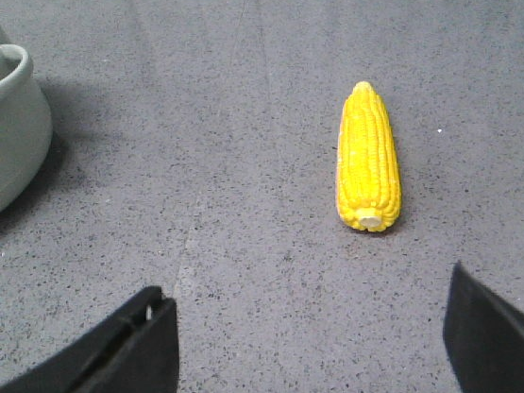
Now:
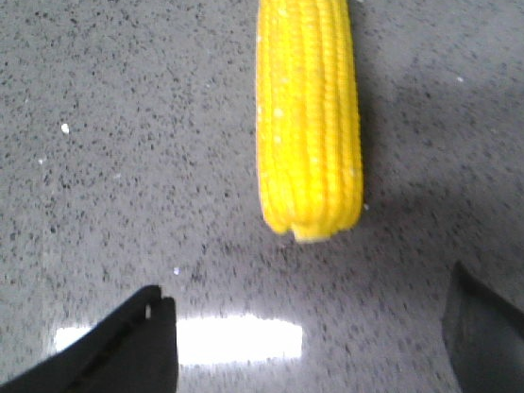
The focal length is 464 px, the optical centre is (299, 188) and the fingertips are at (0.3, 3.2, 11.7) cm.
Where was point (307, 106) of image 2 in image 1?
[369, 150]
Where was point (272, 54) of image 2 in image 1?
[349, 132]
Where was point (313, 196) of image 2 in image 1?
[373, 186]
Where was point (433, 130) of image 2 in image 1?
[443, 192]
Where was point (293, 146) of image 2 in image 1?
[361, 165]
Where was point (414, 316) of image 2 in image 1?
[438, 289]
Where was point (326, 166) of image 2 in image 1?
[380, 175]
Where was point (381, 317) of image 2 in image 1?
[415, 289]
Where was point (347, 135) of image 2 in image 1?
[391, 166]
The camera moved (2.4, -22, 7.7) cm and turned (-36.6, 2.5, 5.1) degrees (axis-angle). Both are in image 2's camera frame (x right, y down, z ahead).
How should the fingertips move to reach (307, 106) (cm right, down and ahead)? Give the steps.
Same point in image 1: (369, 150)
Lens distortion: small
With the camera's turn undone = (369, 150) rotated by (36.6, -2.5, -5.1) degrees = (346, -226)
Parallax in y = -226 - 106 = -332 px
Pixels from centre = -226 - 188 = -414 px
Depth = (focal length * move down - pixels from centre * move ahead) / parallax = (464 * (-22) - (-414) * 7.7) / (-332) = (-10208 - (-3187.8)) / (-332) = -7020.2 / (-332) = 21.1 cm
Right of the camera = (x - centre x) * depth / focal length = (307 - 299) * 21.1 / 464 = 0.4 cm
Down from the camera = (y - centre y) * depth / focal length = (106 - 188) * 21.1 / 464 = -3.7 cm
Offset = (right, down, depth) - fingertips = (0.4, -3.7, 21.1) - (0.3, 3.2, 11.7) = (0.1, -6.9, 9.4) cm
Is that point where the fingertips would close? no
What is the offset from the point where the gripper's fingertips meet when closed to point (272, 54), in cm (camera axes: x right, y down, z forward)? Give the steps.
Same point in image 1: (349, 132)
Lens distortion: small
With the camera's turn undone = (349, 132) rotated by (36.6, -2.5, -5.1) degrees = (319, -256)
Parallax in y = -256 - 54 = -310 px
Pixels from centre = -256 - 188 = -444 px
Depth = (focal length * move down - pixels from centre * move ahead) / parallax = (464 * (-22) - (-444) * 7.7) / (-310) = (-10208 - (-3418.8)) / (-310) = -6789.2 / (-310) = 21.9 cm
Right of the camera = (x - centre x) * depth / focal length = (272 - 299) * 21.9 / 464 = -1.3 cm
Down from the camera = (y - centre y) * depth / focal length = (54 - 188) * 21.9 / 464 = -6.3 cm
Offset = (right, down, depth) - fingertips = (-1.3, -6.3, 21.9) - (0.3, 3.2, 11.7) = (-1.6, -9.5, 10.2) cm
Is that point where the fingertips would close? no
